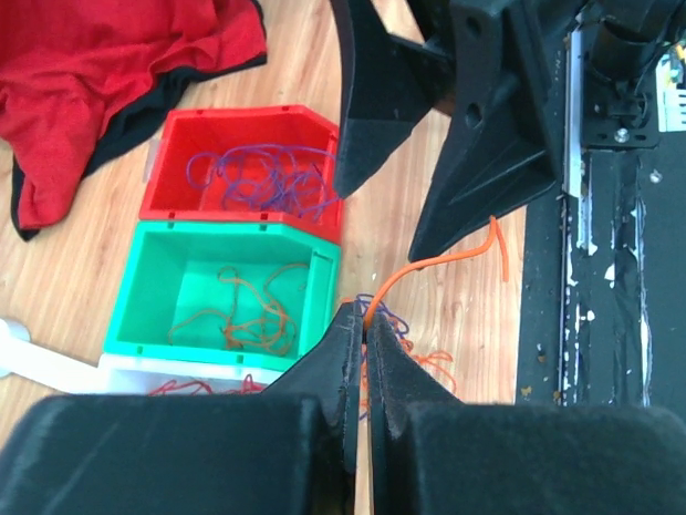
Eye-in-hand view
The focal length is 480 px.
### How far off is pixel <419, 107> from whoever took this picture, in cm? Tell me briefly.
That's 28.2 centimetres.

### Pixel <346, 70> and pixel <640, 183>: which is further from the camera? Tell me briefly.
Pixel <640, 183>.

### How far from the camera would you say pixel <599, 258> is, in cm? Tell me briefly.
Close to 42.2 centimetres.

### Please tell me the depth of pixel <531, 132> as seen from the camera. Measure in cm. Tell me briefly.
Roughly 20.0 centimetres.

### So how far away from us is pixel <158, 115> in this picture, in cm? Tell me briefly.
It's roughly 57.3 centimetres from the lens.

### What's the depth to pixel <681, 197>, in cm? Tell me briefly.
I'd say 42.1 centimetres.

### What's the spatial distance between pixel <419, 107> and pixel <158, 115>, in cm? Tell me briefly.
About 40.0 centimetres apart.

